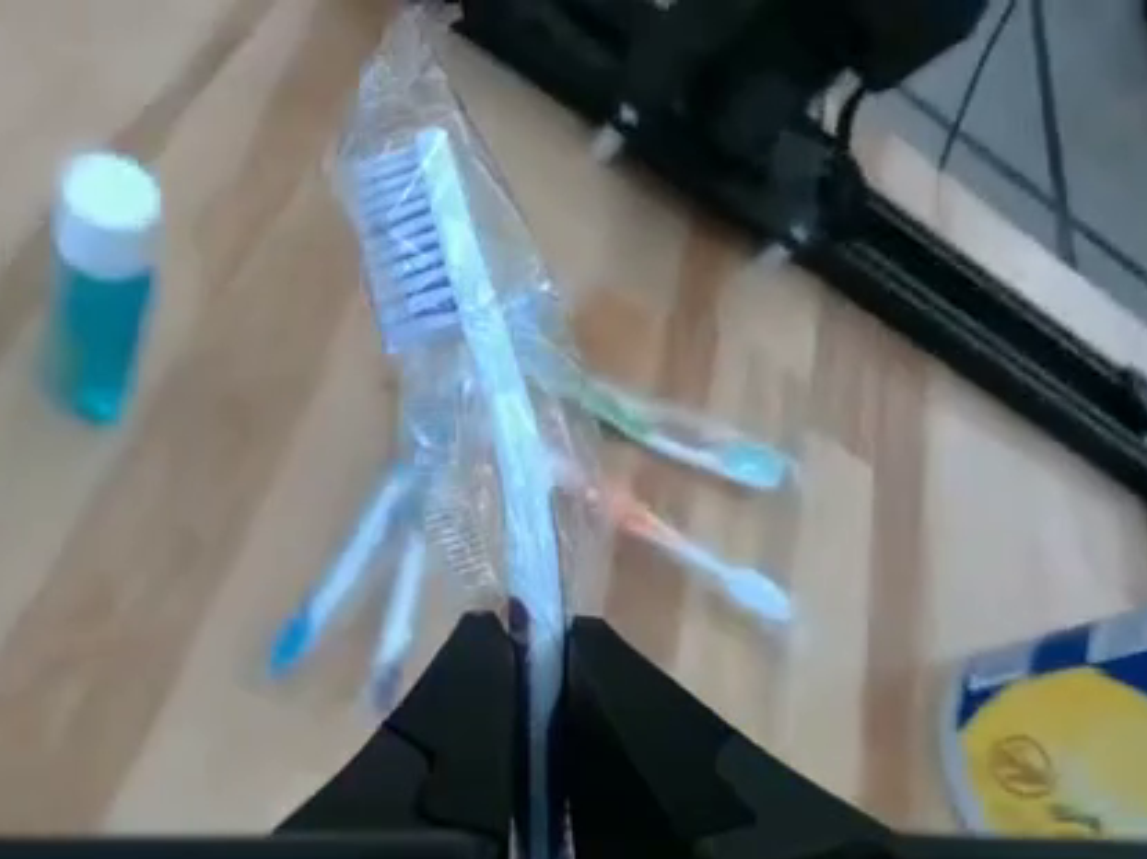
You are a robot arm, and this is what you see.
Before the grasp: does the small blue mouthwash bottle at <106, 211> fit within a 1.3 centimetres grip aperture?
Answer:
No
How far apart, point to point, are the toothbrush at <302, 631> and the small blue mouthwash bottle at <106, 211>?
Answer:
About 13 centimetres apart.
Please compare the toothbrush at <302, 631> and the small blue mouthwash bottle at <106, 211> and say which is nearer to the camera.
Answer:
The closer one is the small blue mouthwash bottle.
